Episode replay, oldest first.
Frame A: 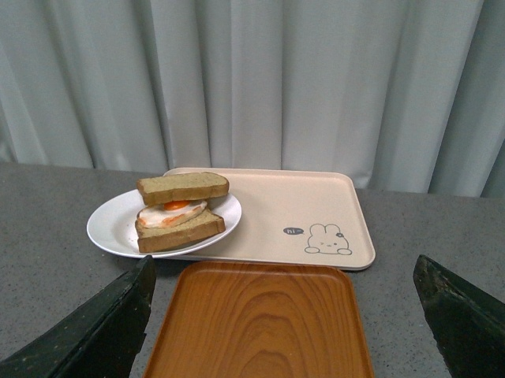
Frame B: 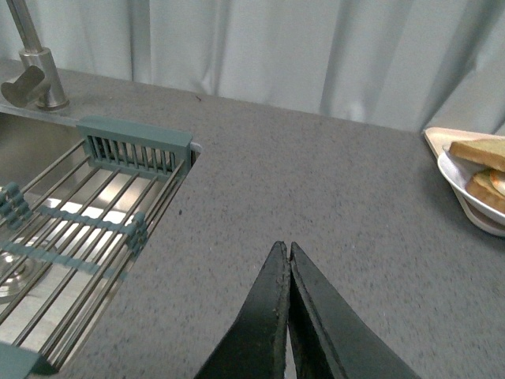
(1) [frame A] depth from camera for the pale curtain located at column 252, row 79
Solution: around 54.4 cm
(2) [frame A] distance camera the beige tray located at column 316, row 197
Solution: around 58.3 cm
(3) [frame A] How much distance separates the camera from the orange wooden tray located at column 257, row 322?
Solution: around 36.0 cm
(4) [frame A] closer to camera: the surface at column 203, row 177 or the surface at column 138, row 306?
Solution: the surface at column 138, row 306
